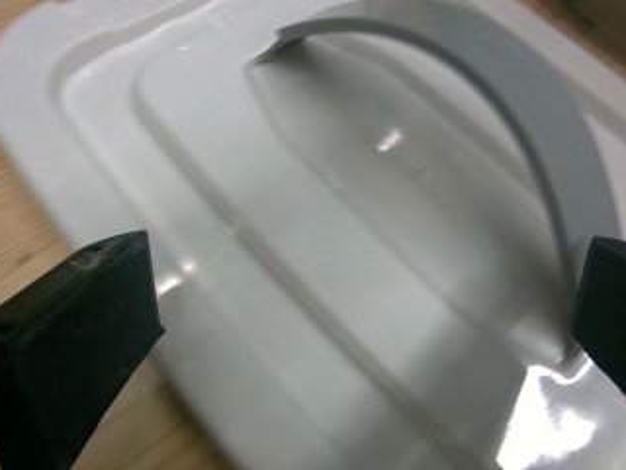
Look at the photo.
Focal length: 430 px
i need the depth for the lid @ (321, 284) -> 4.7 in
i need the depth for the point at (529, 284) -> 4.9 in
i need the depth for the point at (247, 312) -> 4.5 in
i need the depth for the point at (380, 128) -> 5.6 in
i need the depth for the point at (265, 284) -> 4.7 in
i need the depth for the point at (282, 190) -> 5.1 in
